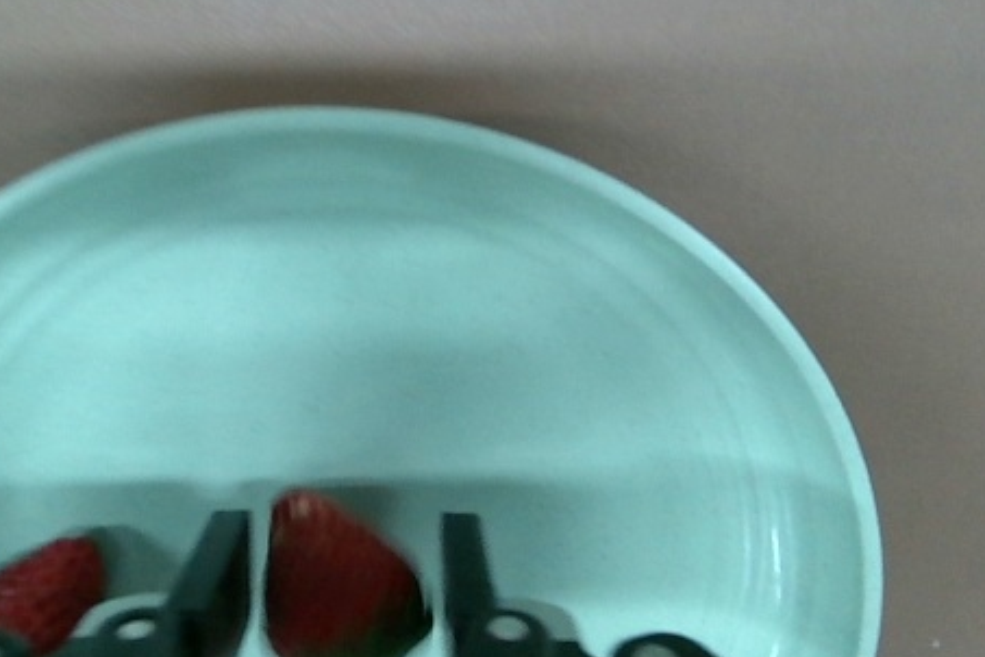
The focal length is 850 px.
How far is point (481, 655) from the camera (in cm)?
11.0
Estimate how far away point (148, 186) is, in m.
0.138
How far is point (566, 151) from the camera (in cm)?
15.3
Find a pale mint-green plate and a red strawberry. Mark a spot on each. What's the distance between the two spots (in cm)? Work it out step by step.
Pale mint-green plate: pixel (420, 314), depth ≈ 15.7 cm
Red strawberry: pixel (342, 597), depth ≈ 14.5 cm
Offset across the image ≈ 5.0 cm
Depth offset = 15.7 - 14.5 = 1.2 cm
Straight-line distance = √(offset across the image² + depth offset²) = √(5.0² + 1.2²) = 5.1 cm
